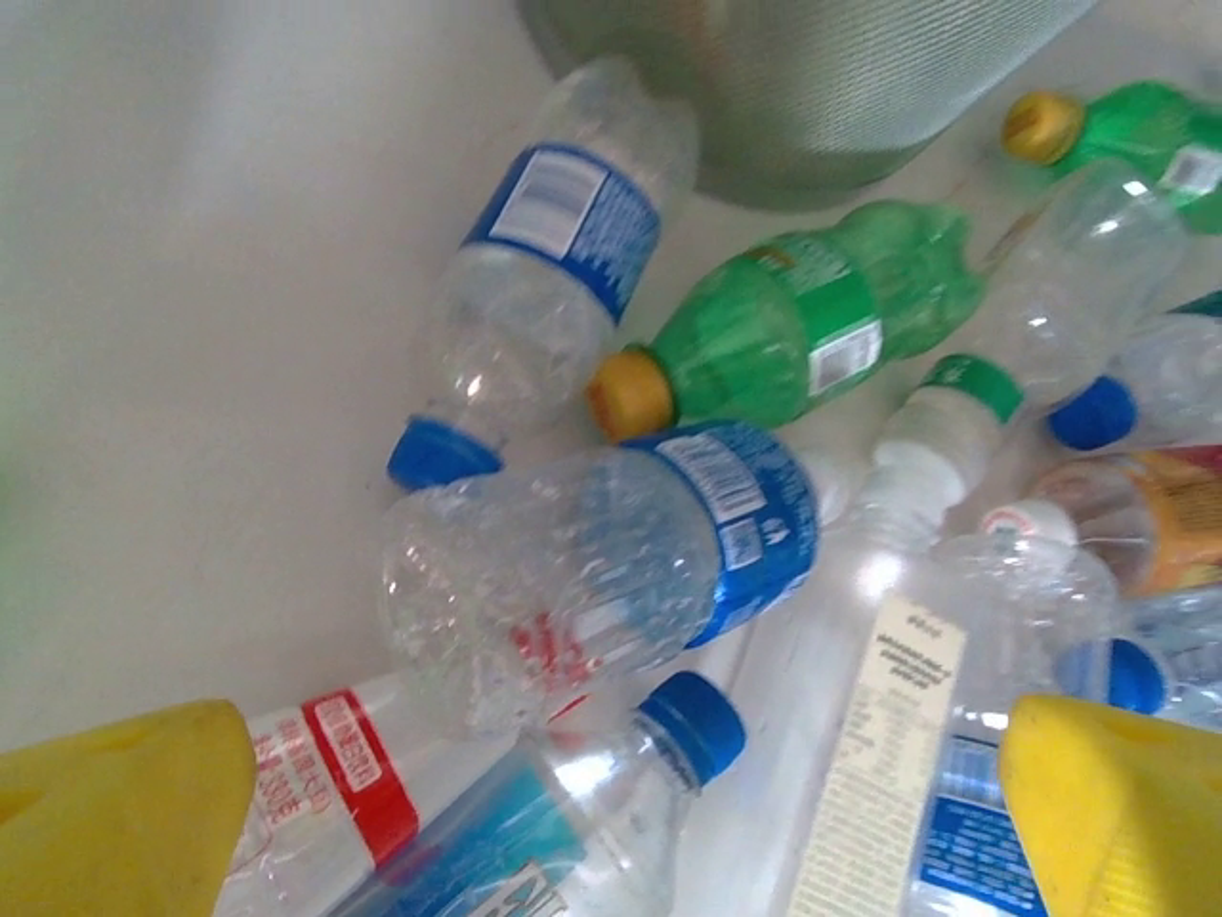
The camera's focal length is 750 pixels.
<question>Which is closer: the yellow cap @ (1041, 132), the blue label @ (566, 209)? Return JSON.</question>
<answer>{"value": "blue label"}</answer>
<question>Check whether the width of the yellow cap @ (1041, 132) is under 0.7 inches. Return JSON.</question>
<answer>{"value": false}</answer>
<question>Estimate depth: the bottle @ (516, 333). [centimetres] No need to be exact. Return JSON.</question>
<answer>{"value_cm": 22}</answer>
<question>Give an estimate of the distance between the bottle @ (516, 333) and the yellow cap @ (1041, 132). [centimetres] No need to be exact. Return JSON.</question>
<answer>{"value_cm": 28}</answer>
